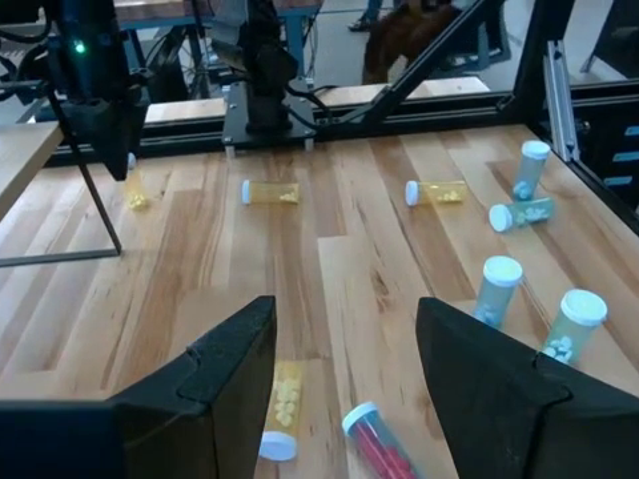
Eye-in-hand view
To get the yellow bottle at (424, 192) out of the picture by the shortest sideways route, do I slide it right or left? Right.
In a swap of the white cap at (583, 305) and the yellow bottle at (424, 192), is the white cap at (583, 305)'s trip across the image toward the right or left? Left.
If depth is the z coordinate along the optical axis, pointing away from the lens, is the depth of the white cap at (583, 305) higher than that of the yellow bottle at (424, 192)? No.
